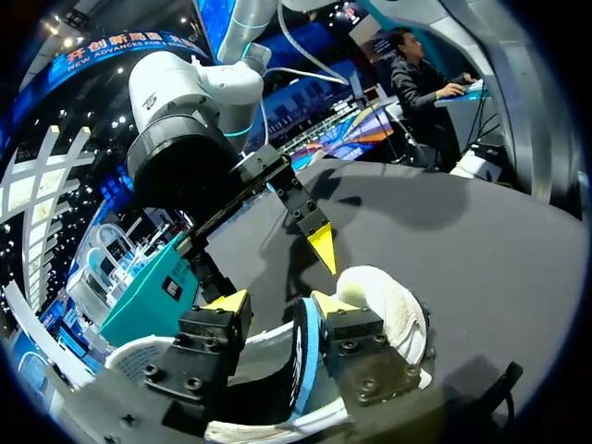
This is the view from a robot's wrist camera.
Input: Is the point at (177, 150) farther from the camera than the point at (179, 243), or is it the other way around? Reply in plain English.
Output: Of the pair the point at (177, 150) and the point at (179, 243), the one farther out is the point at (179, 243).
Input: Does the gap between the lens and the point at (402, 115) exceed 50 centimeters?
Output: Yes.
Input: how far away is the point at (417, 136) from the point at (368, 148)
Reply in plain English.
Output: The segment joining the point at (368, 148) and the point at (417, 136) has a length of 122.3 centimeters.
